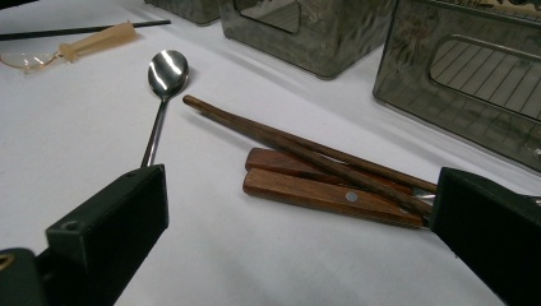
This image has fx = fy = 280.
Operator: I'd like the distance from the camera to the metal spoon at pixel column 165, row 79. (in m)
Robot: 0.240 m
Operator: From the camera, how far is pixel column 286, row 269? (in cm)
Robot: 13.4 cm
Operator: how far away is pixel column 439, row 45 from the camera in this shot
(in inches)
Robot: 6.4 in
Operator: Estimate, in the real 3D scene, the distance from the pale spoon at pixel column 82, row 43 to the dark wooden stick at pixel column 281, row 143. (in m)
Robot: 0.268 m
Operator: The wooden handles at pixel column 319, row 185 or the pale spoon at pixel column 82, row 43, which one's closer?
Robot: the wooden handles
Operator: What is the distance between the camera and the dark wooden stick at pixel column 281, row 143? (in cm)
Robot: 17.7 cm
